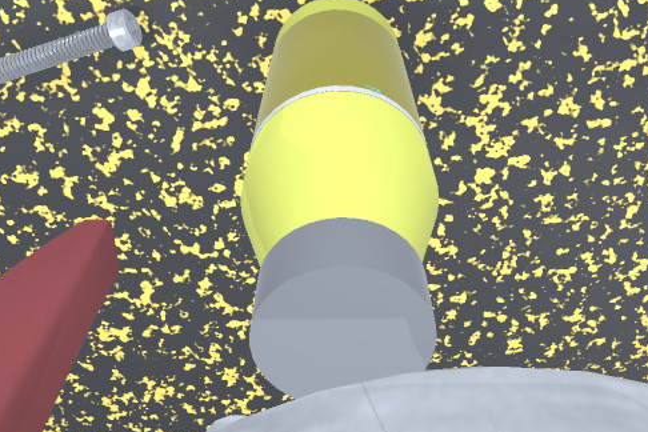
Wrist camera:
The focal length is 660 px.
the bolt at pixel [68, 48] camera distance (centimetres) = 20.7
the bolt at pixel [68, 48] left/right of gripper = left
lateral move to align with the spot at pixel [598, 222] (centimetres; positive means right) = 9.1
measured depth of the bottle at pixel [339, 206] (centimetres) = 11.5
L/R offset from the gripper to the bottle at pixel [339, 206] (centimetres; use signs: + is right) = -0.9
